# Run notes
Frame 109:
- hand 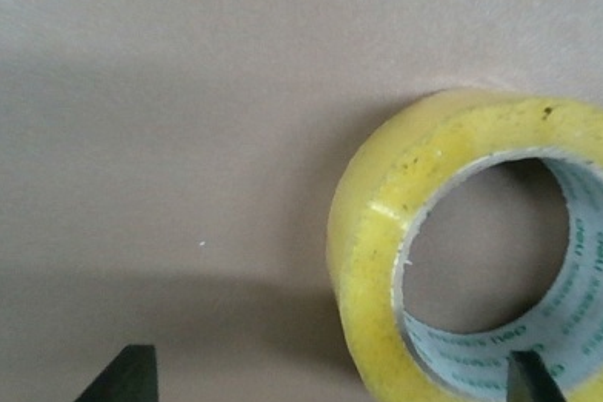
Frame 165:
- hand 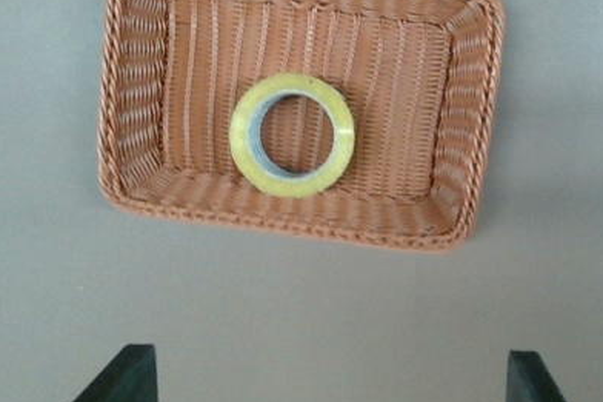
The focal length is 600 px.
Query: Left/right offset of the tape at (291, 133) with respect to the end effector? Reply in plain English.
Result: To line the gripper up with the tape at (291, 133), it needs to move 6.9 centimetres left.
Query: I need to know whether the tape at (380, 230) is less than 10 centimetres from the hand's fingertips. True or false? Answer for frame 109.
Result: True.
